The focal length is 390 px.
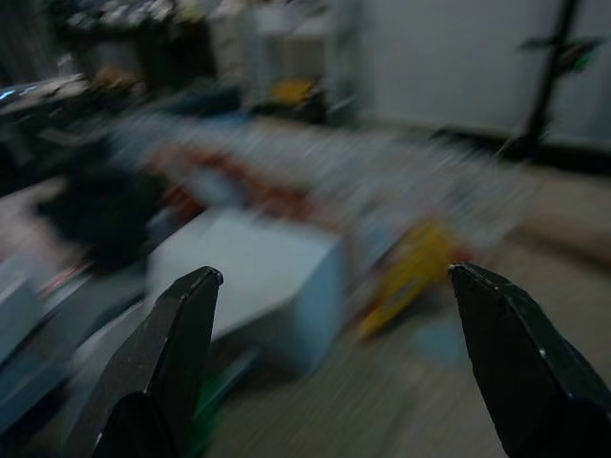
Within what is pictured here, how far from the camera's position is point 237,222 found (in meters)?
0.232

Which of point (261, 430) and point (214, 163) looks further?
point (214, 163)

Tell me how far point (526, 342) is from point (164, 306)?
0.071m

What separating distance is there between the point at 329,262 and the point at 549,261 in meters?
0.155

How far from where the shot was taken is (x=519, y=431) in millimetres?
75

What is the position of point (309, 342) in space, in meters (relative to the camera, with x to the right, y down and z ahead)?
(-0.002, 0.058, 0.194)

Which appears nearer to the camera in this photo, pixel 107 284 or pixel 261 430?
pixel 261 430

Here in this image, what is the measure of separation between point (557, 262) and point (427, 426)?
0.147 metres

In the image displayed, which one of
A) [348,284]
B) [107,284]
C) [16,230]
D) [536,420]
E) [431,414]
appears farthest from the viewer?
[16,230]

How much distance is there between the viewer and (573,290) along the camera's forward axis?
0.761 feet

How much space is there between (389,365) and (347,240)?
0.225 feet

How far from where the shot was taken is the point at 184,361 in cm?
7.7

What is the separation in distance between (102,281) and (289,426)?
19.8 cm

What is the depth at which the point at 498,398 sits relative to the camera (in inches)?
3.25

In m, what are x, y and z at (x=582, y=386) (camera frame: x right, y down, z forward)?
(0.044, 0.026, 0.064)

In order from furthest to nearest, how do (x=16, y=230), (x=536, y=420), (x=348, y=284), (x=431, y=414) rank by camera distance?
1. (x=16, y=230)
2. (x=348, y=284)
3. (x=431, y=414)
4. (x=536, y=420)

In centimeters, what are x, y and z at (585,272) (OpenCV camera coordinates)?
(17.0, 2.9, 24.3)

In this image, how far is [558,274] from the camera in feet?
0.801

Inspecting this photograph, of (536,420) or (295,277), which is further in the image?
(295,277)

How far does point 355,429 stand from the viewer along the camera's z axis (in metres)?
0.178

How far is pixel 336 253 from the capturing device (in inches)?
8.03

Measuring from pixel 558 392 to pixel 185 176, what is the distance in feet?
0.765

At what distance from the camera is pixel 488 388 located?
0.286ft
